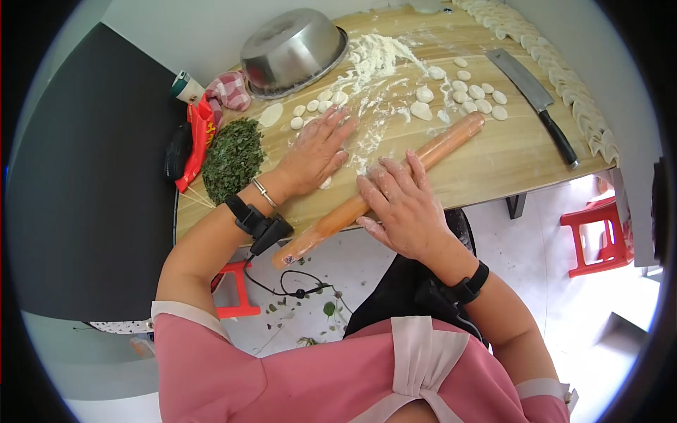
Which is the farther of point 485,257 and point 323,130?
point 485,257

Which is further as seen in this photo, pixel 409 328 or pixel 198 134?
pixel 198 134

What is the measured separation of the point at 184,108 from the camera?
1.542ft

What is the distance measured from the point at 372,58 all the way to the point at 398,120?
0.174m

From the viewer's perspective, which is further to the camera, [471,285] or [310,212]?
[310,212]

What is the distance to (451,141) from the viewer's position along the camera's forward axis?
0.269m

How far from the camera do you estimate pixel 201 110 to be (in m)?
0.411

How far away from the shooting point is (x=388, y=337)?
9.61 inches

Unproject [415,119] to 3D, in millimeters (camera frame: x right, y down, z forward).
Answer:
(129, -151, 319)

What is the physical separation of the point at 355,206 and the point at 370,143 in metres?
0.115

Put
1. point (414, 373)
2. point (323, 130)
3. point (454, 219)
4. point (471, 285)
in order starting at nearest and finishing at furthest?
1. point (414, 373)
2. point (471, 285)
3. point (323, 130)
4. point (454, 219)

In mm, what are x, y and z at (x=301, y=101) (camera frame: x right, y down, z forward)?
(-77, -233, 413)

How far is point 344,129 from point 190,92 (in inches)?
21.14

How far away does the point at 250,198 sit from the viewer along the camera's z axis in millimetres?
291

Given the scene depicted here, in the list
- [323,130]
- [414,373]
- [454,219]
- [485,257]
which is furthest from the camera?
[485,257]

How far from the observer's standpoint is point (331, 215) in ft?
0.993

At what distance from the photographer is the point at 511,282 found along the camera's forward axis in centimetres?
77.3

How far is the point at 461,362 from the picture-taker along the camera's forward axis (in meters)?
0.167

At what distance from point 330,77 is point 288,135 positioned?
157mm

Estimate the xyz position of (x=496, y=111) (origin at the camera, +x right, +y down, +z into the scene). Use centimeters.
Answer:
(26.6, -16.8, 26.3)

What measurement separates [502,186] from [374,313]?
37.2 cm

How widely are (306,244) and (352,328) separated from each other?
29.0cm

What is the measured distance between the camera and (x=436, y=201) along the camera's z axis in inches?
10.48
